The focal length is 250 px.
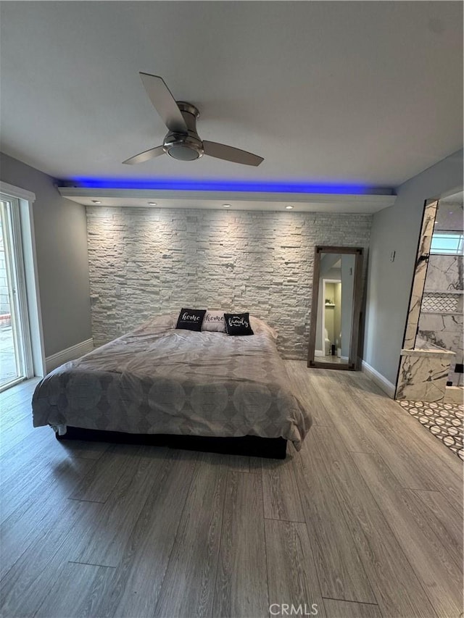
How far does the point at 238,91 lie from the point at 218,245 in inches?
97.5

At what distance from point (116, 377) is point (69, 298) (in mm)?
2471

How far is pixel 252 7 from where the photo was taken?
1.10 meters

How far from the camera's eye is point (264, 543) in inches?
53.6

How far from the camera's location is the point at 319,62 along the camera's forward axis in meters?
1.38

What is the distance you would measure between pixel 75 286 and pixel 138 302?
0.96 meters

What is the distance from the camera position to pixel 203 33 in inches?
48.7

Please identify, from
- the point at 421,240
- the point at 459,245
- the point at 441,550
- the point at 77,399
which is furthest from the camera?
the point at 459,245

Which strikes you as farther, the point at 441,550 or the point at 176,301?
the point at 176,301

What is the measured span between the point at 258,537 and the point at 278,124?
2.76 m

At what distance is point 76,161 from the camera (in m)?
2.84

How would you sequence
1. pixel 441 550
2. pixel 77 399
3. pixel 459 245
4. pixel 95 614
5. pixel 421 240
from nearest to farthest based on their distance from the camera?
1. pixel 95 614
2. pixel 441 550
3. pixel 77 399
4. pixel 421 240
5. pixel 459 245

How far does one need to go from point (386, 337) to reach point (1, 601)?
12.6 ft

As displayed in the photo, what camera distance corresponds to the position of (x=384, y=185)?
3258 millimetres

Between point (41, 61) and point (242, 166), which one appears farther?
point (242, 166)

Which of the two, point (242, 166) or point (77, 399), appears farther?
point (242, 166)

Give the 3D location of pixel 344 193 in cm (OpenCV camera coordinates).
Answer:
(150, -156, 341)

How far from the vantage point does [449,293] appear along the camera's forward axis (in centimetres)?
365

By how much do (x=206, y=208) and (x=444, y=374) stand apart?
3839mm

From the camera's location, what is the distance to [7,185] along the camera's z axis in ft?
8.87

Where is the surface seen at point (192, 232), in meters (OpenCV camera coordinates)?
(-0.63, -1.23, 4.06)

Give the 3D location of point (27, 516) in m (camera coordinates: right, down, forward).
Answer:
(-1.19, 1.21, 1.48)

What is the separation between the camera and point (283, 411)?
188 cm
